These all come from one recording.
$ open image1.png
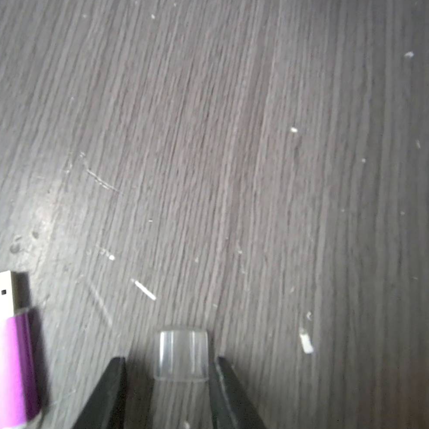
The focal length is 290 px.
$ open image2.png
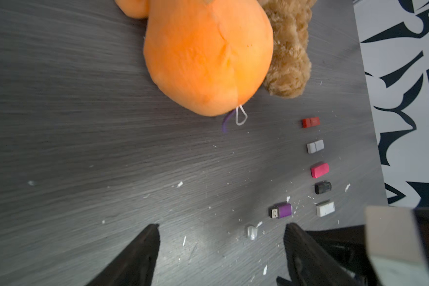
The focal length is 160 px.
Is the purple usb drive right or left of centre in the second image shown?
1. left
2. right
2
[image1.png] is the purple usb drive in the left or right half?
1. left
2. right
1
